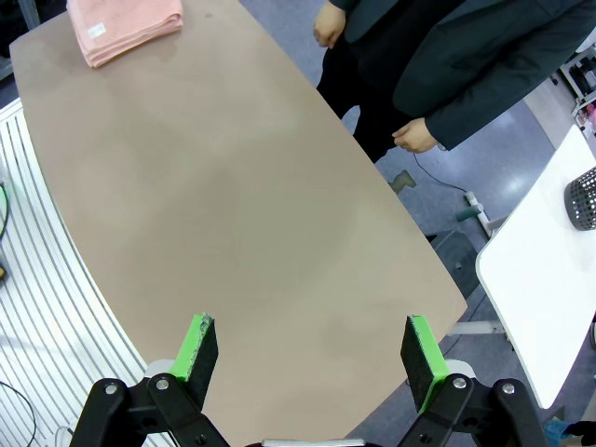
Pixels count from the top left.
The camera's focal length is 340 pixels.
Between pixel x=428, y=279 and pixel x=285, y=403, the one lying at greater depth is pixel x=428, y=279.
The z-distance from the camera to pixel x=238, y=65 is 68.7 cm.
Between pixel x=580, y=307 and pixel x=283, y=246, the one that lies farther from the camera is pixel x=580, y=307.
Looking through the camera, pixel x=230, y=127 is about 64.3 cm away.
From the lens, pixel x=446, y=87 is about 61.0 cm away.
